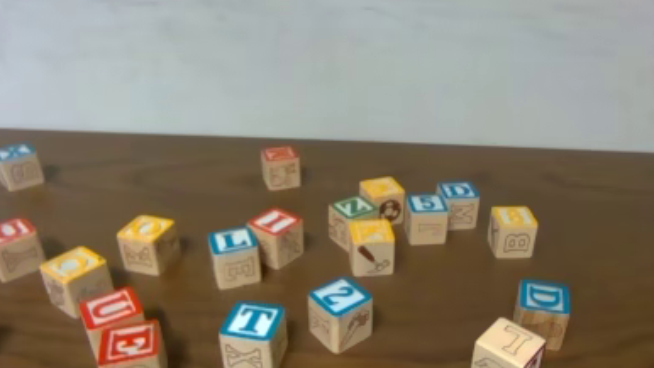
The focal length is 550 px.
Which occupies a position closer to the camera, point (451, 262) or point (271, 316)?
point (271, 316)

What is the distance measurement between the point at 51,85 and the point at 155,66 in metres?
0.12

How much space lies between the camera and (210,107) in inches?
24.79

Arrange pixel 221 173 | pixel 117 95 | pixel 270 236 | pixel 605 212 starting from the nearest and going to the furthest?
1. pixel 270 236
2. pixel 605 212
3. pixel 221 173
4. pixel 117 95

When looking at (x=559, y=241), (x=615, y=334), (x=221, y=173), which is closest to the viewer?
(x=615, y=334)

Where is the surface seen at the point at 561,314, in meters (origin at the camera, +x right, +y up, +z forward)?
(0.143, -0.079, 0.316)

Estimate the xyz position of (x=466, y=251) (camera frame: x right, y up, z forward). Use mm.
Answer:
(113, -54, 429)

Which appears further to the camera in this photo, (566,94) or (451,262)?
(566,94)

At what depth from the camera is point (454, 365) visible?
321mm

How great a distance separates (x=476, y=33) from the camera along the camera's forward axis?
0.57 meters

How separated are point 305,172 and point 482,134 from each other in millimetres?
208

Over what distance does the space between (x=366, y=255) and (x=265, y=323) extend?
108 mm

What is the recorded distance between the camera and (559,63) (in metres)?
0.57

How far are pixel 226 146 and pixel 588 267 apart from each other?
38.8 centimetres

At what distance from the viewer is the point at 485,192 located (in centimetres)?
51.8

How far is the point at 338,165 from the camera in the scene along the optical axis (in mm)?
574

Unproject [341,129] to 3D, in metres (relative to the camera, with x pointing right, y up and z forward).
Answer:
(0.018, 0.060, 0.626)

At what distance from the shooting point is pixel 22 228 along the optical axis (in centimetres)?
41.3

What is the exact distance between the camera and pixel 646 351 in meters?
0.33

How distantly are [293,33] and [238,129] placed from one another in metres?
0.13

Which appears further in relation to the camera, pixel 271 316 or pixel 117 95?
pixel 117 95

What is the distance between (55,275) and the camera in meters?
0.36

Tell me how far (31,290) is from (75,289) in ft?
0.19
